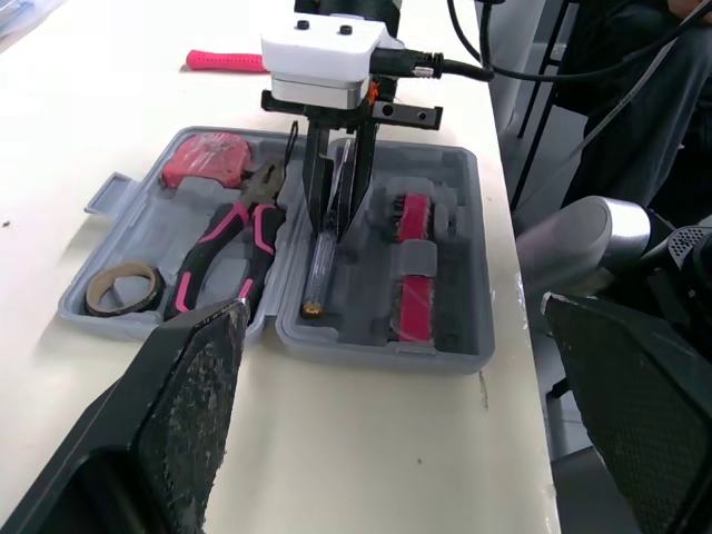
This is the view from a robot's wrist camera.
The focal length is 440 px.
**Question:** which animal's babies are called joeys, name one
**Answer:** kangaroo

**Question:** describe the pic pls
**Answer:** A robot gripper with a white top reaches into an open grey case of pink and black tools on a pale table, with another gripper's dark jaws in the foreground and a seated person at the upper right.

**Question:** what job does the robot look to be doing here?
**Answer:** handling a tool in a toolbox

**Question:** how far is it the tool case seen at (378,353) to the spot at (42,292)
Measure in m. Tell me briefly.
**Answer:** Around 0.212 m, point to point.

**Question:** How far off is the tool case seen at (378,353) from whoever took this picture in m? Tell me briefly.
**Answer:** 0.223 m or so.

